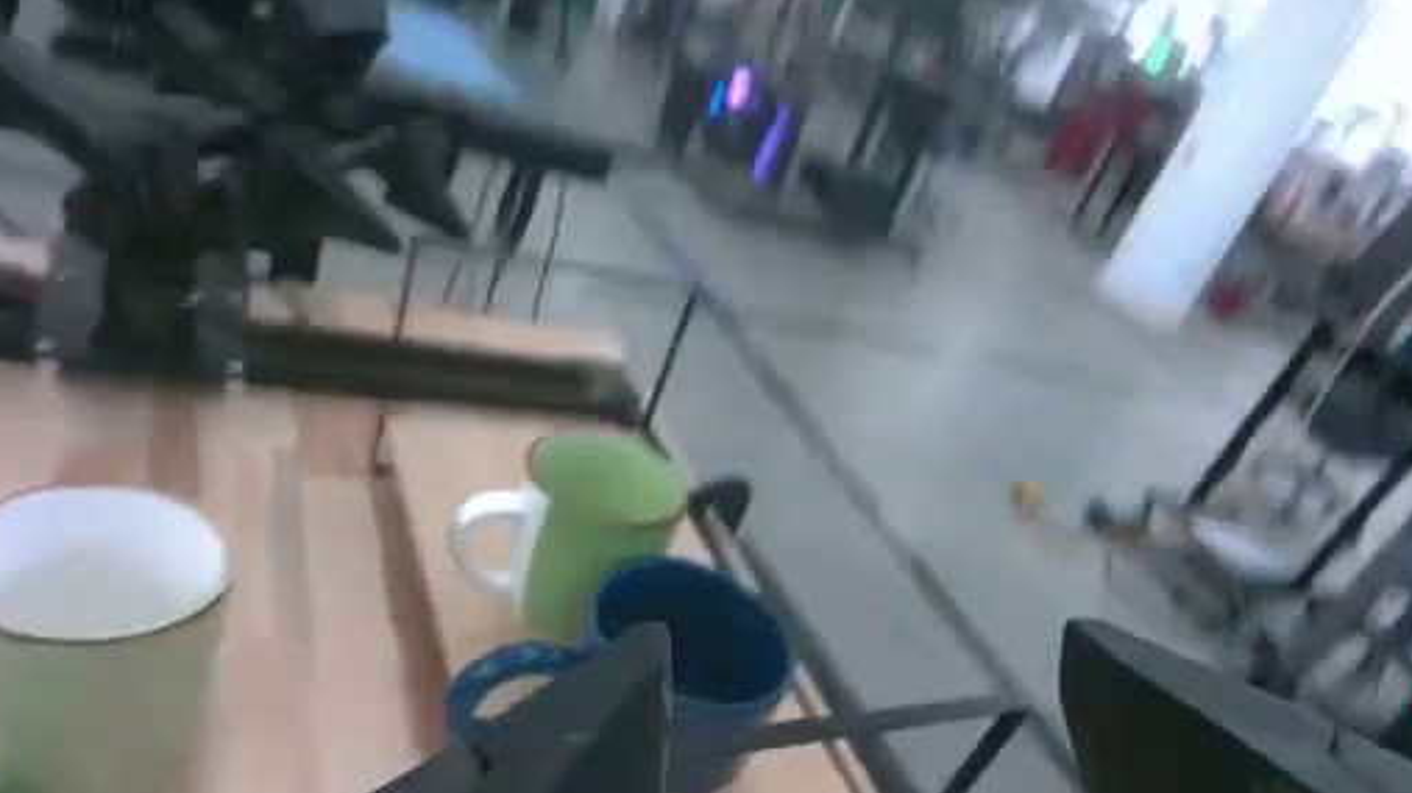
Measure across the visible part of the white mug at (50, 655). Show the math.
Real span ≈ 12.6 cm
Edges: (29, 787), (77, 487)
Span in the image = √((77 - 29)² + (787 - 487)²) = 304 px
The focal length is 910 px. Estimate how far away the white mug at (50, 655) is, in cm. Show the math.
Distance = focal length · real span / span in the image = 910 · 12.6 / 304 = 37.7 cm
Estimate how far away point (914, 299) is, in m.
4.69
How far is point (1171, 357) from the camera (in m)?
5.47
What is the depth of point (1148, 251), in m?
5.23
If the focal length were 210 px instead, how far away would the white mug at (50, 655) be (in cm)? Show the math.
Distance = focal length · real span / span in the image = 210 · 12.6 / 304 = 8.7 cm
